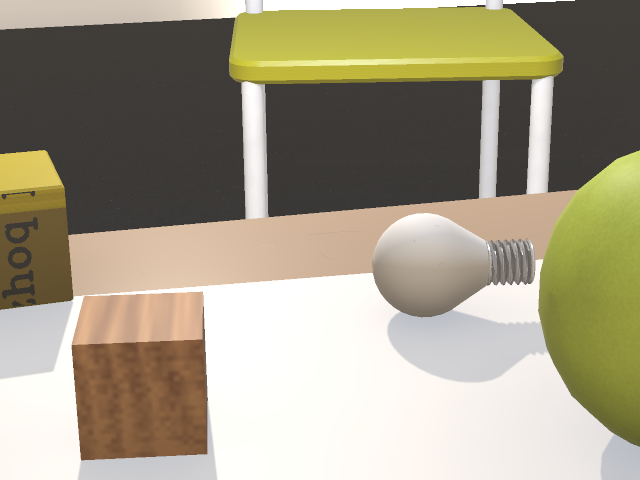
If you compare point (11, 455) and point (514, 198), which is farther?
point (514, 198)

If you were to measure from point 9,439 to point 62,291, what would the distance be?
0.088 m

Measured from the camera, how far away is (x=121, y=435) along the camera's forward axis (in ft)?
0.965

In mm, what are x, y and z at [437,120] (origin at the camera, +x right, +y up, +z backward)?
(299, 304, -3189)

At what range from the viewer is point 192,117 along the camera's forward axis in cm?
324.5

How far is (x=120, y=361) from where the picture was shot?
0.288 metres

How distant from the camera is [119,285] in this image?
1.323 feet

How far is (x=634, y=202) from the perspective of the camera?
269 millimetres

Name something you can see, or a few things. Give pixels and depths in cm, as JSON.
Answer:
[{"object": "bulb", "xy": [443, 264], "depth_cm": 35.8}]

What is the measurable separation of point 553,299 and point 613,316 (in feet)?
0.066

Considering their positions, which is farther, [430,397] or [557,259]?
[430,397]

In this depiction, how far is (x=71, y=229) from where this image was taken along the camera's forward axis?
2406 mm

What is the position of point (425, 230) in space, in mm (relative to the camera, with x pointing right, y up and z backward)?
(30, 3, -361)

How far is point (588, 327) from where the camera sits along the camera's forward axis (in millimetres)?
271

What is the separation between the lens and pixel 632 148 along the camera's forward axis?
114.90 inches

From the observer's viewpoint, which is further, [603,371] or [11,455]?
[11,455]

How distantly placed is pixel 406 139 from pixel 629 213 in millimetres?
2761

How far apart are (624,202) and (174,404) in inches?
4.42
